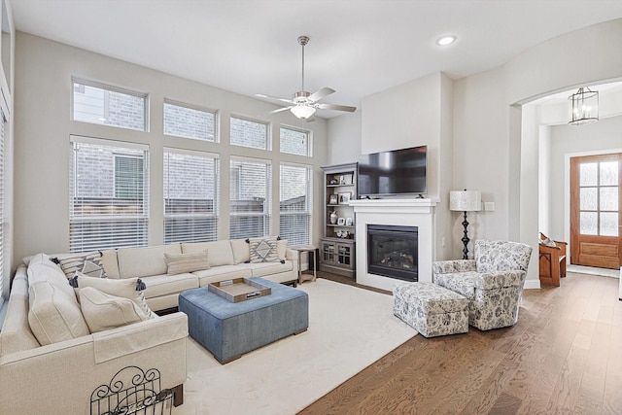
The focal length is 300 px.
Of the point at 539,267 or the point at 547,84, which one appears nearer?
the point at 547,84

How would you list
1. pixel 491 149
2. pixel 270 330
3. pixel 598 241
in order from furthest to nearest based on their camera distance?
1. pixel 598 241
2. pixel 491 149
3. pixel 270 330

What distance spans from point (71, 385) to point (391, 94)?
5317mm

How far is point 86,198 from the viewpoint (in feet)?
12.9

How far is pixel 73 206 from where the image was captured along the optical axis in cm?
384

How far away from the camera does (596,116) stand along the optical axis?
5.16 m

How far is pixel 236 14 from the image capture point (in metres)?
3.17

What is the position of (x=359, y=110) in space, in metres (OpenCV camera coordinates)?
(0.98, -1.98, 6.18)

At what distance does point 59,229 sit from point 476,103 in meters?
6.08

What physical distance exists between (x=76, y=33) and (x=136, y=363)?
3777 mm

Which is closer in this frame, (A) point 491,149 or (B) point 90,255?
(B) point 90,255

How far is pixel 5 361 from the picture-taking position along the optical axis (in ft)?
4.97

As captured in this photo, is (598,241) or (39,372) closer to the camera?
(39,372)

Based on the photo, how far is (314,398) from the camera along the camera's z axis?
2.20 m

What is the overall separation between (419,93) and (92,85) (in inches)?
185

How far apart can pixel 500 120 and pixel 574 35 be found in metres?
1.23

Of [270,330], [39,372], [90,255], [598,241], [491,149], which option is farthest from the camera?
[598,241]

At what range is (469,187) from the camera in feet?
15.8

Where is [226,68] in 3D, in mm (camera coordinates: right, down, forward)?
(-1230, -2033, 4434)

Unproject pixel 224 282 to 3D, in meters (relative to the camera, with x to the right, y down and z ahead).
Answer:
(-1.03, 0.88, 3.58)

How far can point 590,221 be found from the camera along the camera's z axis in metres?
6.37

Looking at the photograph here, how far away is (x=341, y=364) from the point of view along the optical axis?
8.70ft

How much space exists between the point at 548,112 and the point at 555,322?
13.9ft
